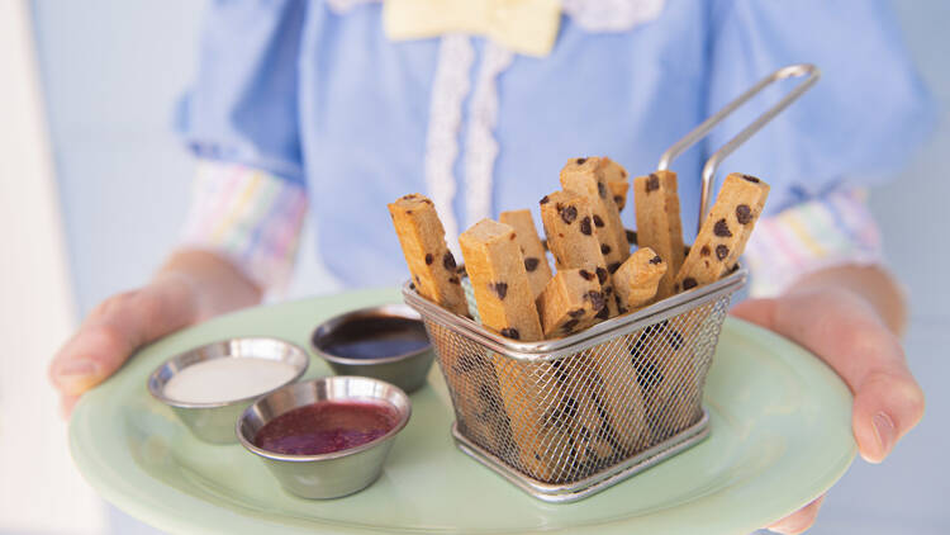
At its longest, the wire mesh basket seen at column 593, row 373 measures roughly 187 mm.
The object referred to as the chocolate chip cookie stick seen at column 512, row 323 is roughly 91 mm long.
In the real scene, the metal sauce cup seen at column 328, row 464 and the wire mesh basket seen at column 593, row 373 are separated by 99 mm, point to point.
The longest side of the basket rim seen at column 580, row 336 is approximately 115 mm.
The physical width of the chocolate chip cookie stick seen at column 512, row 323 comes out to 19 mm.
